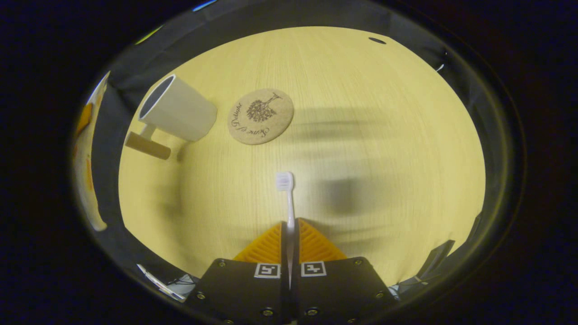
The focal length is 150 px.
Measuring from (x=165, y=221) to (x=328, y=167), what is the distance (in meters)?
0.283

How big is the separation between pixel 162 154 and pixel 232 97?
0.147m

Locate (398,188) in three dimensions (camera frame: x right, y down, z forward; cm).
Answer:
(13.1, 1.6, 13.4)

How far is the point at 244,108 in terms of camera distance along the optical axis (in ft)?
0.595

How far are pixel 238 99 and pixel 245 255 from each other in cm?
22.8

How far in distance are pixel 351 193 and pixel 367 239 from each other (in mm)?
64

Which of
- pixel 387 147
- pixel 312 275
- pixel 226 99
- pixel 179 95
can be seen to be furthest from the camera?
pixel 226 99

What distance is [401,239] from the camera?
0.123 m

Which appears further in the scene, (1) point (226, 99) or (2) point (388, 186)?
(1) point (226, 99)

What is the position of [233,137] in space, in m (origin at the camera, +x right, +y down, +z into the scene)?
(-0.068, -0.058, 0.181)

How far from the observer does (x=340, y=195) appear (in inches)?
5.78

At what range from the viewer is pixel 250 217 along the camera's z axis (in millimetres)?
159

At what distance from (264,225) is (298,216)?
0.039m

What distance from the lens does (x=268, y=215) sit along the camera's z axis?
0.156 m

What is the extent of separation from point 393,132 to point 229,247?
266 mm

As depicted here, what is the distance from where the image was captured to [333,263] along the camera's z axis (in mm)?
71

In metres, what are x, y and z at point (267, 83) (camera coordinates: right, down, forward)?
(-0.028, -0.165, 0.191)

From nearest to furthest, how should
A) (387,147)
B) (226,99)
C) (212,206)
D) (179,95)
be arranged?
(179,95)
(387,147)
(212,206)
(226,99)

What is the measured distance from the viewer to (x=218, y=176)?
0.577ft

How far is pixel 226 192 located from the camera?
0.557 ft

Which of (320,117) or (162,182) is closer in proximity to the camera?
(320,117)

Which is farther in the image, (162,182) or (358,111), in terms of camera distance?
(162,182)

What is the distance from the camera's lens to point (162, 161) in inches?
8.26
